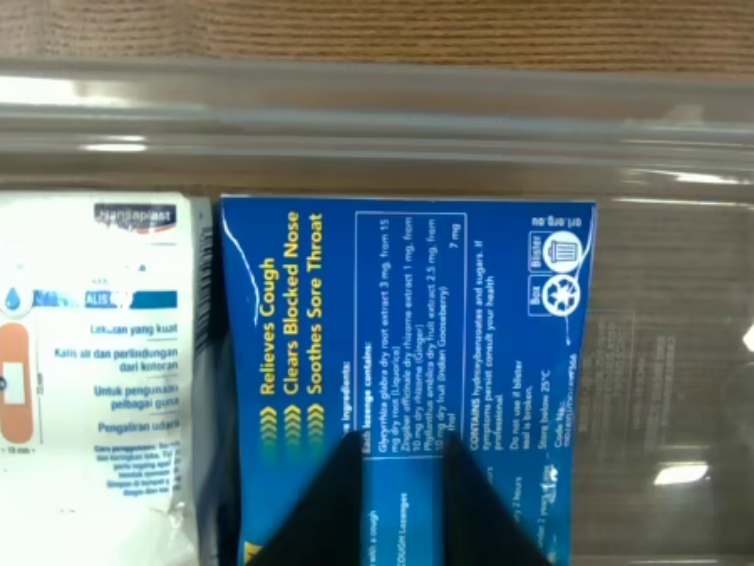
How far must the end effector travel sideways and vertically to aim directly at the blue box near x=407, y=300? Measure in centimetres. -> Right by 0.1 cm; up by 1.4 cm.
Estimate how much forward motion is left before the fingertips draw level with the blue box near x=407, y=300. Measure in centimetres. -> About 3.0 cm.
